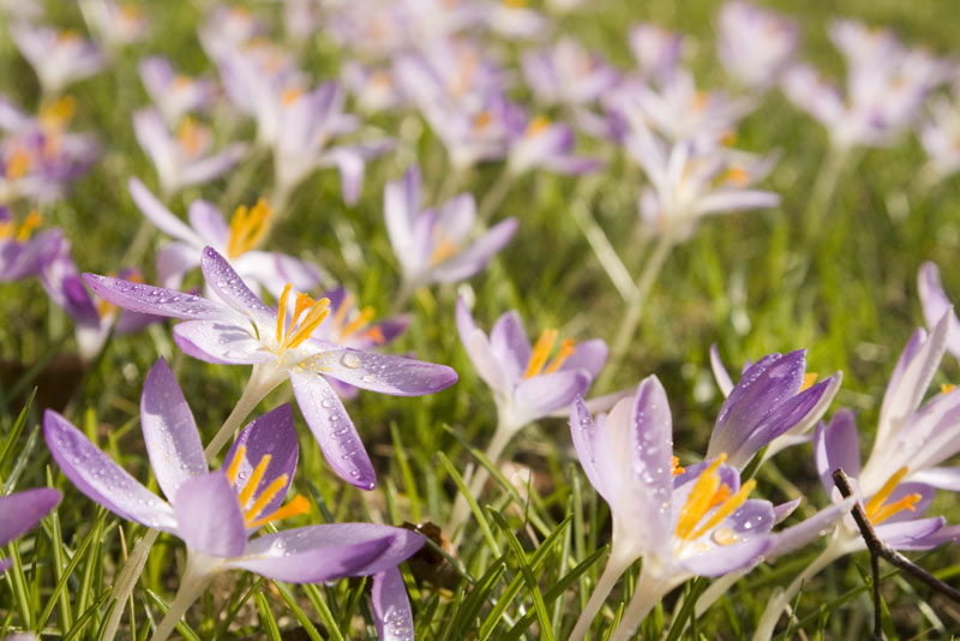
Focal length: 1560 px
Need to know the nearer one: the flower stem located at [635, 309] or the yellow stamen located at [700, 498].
yellow stamen

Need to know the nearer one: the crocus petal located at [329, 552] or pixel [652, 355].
crocus petal located at [329, 552]

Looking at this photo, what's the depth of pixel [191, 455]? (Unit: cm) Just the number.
27.0

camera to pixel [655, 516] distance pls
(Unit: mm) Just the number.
256

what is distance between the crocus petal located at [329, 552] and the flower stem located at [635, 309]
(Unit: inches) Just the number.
8.7

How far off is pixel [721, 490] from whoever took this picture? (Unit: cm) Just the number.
26.7

